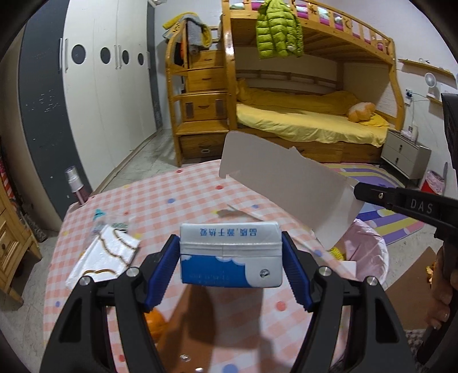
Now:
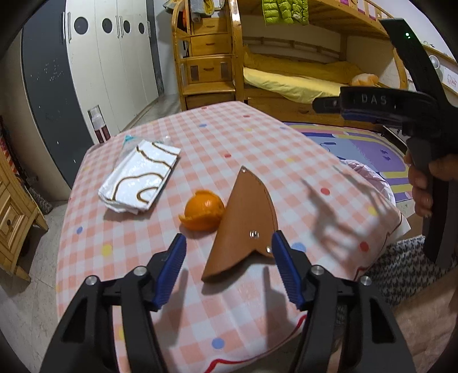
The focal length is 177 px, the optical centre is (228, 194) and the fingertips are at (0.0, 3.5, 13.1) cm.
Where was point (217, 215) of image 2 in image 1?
[156, 334]
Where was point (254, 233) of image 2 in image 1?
[185, 356]
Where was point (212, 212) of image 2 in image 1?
[151, 332]
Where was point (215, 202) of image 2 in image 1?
[155, 322]
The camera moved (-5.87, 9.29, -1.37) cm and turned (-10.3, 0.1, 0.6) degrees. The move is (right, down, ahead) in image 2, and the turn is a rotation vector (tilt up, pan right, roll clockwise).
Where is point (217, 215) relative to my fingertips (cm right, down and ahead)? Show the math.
Match in image 1: (156, 334)
Lens distortion: too large to triangulate
Estimated depth ≈ 15.5 cm
Right of the camera = (x − centre x) × depth ÷ focal length = (217 − 228) × 15.5 ÷ 177 = -1.0 cm
Down from the camera = (y − centre y) × depth ÷ focal length = (215 − 194) × 15.5 ÷ 177 = 1.8 cm
Offset = (right, down, depth) − fingertips = (-1.0, 1.8, 15.5) − (0.0, 3.5, 13.1) = (-1.0, -1.7, 2.4) cm
Is that point where the fingertips would close? no
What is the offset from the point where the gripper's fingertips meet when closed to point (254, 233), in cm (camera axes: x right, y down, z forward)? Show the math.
Match in image 1: (185, 356)
Lens distortion: too large to triangulate
Estimated depth ≈ 14.2 cm
Right of the camera ≈ 2.1 cm
Down from the camera ≈ 3.3 cm
Offset = (right, down, depth) − fingertips = (2.1, 3.3, 14.2) − (0.0, 3.5, 13.1) = (2.1, -0.2, 1.1) cm
Is that point where the fingertips would close? maybe
